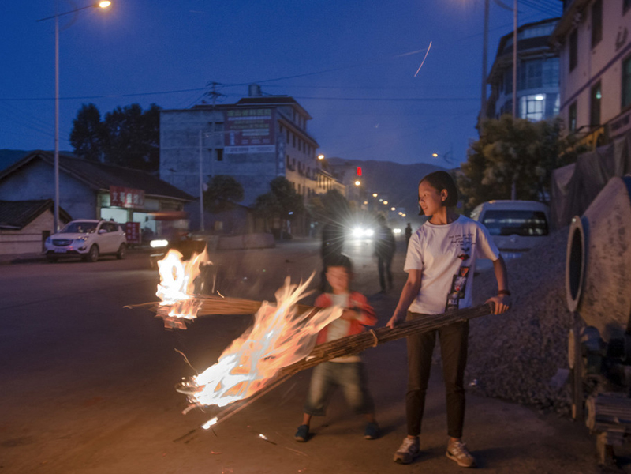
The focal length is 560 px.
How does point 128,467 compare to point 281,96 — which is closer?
point 128,467

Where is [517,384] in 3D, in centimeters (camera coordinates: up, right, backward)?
(-134, 184, -506)

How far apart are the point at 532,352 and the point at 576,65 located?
23955 millimetres

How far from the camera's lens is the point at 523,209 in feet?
43.9

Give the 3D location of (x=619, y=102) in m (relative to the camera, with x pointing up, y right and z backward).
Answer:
(4.73, 10.69, -19.55)

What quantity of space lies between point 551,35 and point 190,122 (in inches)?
1706

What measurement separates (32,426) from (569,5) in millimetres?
28103

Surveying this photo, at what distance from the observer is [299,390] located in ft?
17.8

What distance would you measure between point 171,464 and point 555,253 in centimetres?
622

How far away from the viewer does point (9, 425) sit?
436cm

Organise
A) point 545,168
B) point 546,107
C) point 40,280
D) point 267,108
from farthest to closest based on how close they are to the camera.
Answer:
point 267,108 > point 546,107 > point 545,168 > point 40,280

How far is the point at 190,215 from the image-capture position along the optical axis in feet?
187

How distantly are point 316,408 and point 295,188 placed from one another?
214 feet

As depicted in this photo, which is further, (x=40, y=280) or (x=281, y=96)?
(x=281, y=96)

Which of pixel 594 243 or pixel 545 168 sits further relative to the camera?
pixel 545 168

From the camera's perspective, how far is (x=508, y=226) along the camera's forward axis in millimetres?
13111

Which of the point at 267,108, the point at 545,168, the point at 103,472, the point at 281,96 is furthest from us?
the point at 281,96

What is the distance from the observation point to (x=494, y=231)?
42.7ft

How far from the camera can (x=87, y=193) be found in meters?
36.1

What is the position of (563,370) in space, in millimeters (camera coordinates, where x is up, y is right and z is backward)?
(-1157, 2146, -4809)

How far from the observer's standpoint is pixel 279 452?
152 inches

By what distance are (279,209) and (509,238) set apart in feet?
157

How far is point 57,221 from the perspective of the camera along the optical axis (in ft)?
88.8
